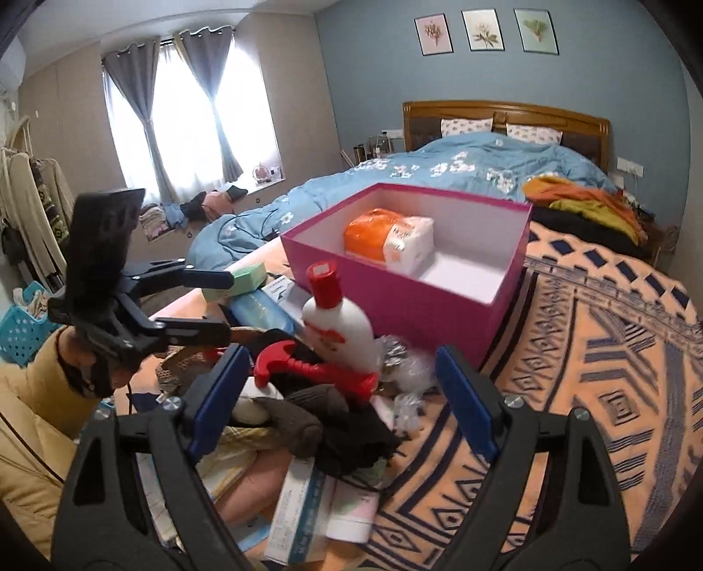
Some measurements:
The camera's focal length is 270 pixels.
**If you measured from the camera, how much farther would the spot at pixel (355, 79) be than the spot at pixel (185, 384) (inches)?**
79.9 inches

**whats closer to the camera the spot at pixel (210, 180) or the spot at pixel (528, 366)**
The spot at pixel (528, 366)

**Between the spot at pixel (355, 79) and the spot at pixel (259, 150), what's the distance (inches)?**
48.4 inches

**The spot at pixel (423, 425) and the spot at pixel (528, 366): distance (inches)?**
5.3 inches

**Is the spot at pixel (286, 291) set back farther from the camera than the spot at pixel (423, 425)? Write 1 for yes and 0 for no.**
1

